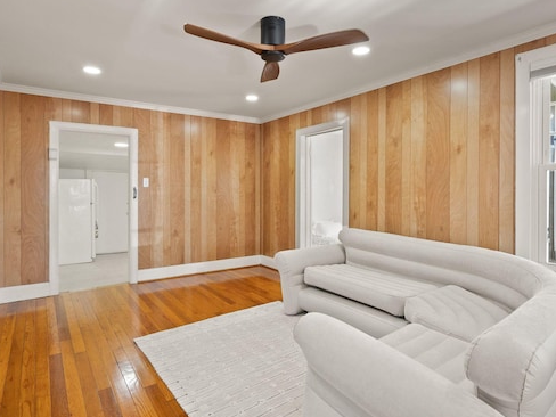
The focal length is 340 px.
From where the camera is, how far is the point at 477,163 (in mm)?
2958

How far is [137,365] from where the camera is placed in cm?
255

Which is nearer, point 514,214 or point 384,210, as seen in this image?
point 514,214

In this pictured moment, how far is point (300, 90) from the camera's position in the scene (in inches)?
162

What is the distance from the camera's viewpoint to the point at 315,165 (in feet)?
18.6

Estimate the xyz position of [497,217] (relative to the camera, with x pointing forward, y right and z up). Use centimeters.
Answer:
(285, 185, -7)

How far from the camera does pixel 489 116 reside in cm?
286

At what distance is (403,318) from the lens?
2.51 m

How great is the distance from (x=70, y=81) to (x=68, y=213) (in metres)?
3.30

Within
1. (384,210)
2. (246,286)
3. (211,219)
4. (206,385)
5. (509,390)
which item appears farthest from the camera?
(211,219)

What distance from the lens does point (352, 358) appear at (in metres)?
1.31

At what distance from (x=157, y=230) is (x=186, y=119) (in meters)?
1.72

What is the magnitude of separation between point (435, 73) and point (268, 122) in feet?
9.65

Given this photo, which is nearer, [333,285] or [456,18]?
[456,18]

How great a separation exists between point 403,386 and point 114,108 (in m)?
4.72

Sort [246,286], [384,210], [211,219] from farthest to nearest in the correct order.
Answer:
[211,219]
[246,286]
[384,210]

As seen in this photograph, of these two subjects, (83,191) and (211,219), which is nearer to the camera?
(211,219)

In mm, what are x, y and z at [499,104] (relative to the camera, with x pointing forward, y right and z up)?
(2787, 1855, 876)

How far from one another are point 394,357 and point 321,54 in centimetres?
261

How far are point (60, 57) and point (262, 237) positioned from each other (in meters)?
3.78

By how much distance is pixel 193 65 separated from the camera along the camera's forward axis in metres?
3.28

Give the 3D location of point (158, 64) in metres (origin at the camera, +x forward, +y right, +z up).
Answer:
(3.26, -1.16, 1.41)

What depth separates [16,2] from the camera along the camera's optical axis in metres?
2.19
